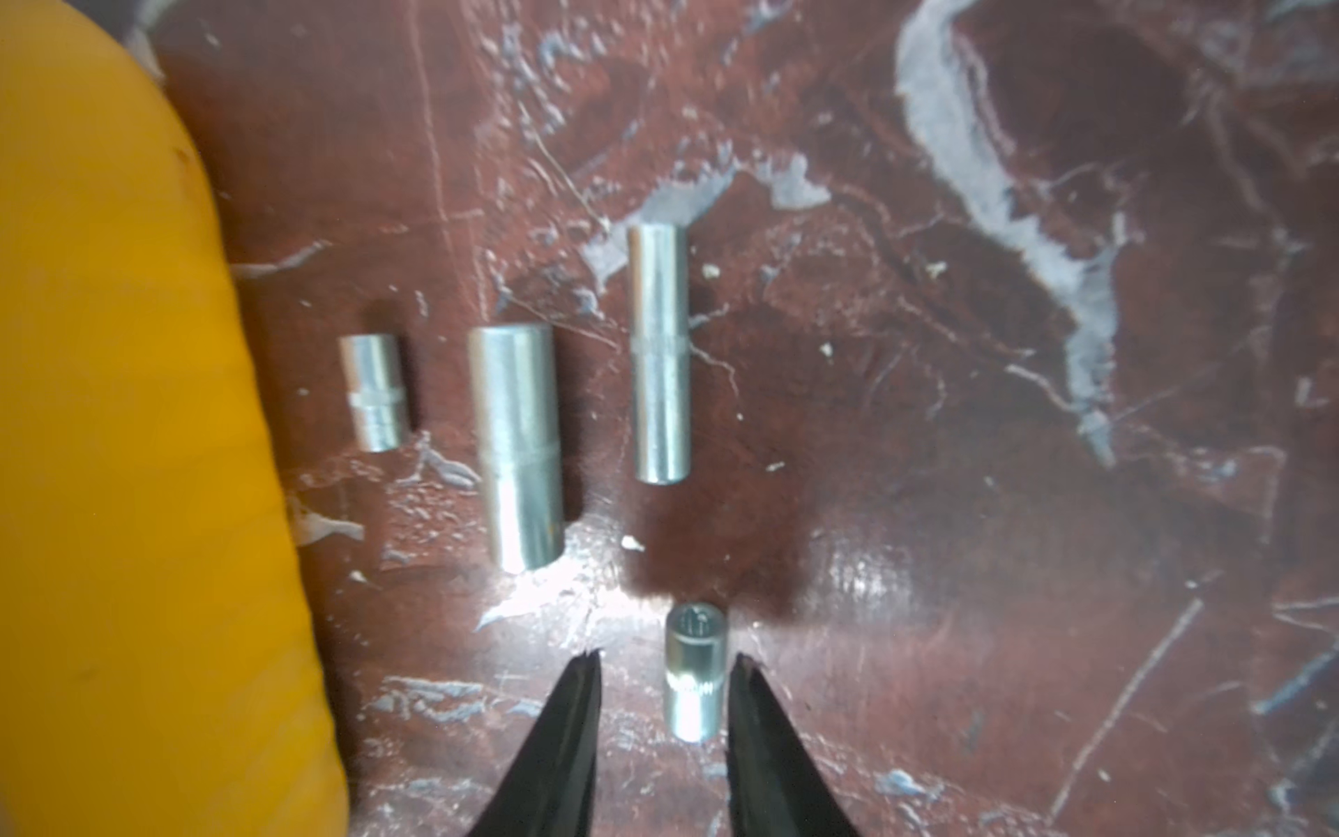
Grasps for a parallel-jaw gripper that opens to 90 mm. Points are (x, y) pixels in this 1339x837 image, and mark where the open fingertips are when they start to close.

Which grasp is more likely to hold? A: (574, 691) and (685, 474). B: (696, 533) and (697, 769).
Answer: B

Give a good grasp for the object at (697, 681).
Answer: [[623, 650], [768, 665]]

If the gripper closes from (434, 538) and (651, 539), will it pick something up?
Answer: Yes

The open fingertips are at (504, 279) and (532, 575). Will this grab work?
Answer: Yes

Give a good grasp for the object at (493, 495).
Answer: [[452, 434], [614, 441]]

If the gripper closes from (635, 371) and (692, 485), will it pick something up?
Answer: No

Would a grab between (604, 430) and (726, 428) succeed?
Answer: Yes

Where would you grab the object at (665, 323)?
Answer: [[659, 533], [678, 147]]

